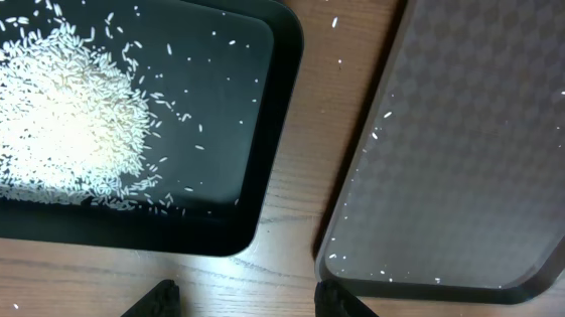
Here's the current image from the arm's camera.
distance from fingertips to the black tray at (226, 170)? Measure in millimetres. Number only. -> 183
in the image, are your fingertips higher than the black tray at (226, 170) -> no
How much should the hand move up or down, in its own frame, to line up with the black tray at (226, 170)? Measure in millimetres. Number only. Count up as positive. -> -40
